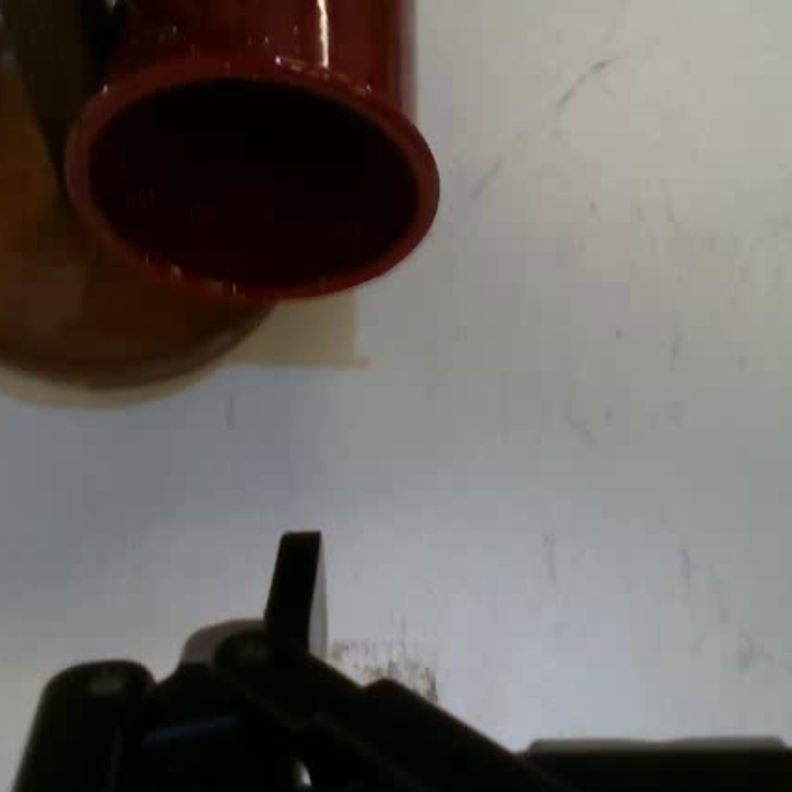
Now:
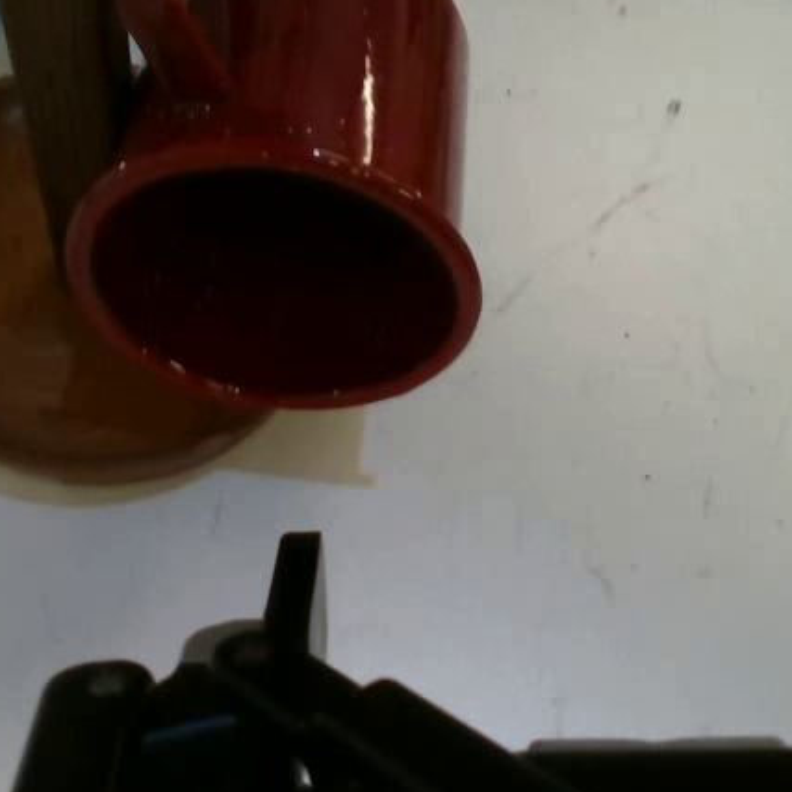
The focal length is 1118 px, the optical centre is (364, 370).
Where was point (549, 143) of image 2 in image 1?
[509, 33]
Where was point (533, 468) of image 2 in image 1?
[514, 336]
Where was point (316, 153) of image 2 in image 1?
[277, 60]
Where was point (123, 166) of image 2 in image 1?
[106, 89]
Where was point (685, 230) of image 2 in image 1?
[642, 103]
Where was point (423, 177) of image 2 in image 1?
[377, 74]
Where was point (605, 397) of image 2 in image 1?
[576, 266]
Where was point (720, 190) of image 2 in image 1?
[674, 60]
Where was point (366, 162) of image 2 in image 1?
[323, 65]
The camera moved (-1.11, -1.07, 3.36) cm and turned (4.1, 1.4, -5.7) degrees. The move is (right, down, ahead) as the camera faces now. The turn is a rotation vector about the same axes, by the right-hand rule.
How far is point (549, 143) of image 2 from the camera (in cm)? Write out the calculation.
In image 1: (509, 33)
Lens distortion: small
Without the rotation = (509, 33) rotated by (-4.1, -1.4, 5.7) degrees = (507, 134)
Disparity in x = 507 - 549 = -42 px
Pixels from centre = 507 - 364 = 143 px
Depth = (focal length * move right - pixels from centre * move ahead) / disparity = (1118 * (-1.11) - 143 * 3.36) / (-42) = (-1240.98 - 480.48) / (-42) = -1721.46 / (-42) = 41.0 cm
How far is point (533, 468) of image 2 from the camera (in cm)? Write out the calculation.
In image 1: (514, 336)
Lens distortion: small
Without the rotation = (514, 336) rotated by (-4.1, -1.4, 5.7) degrees = (485, 430)
Disparity in x = 485 - 533 = -48 px
Pixels from centre = 485 - 364 = 121 px
Depth = (focal length * move right - pixels from centre * move ahead) / disparity = (1118 * (-1.11) - 121 * 3.36) / (-48) = (-1240.98 - 406.56) / (-48) = -1647.54 / (-48) = 34.3 cm
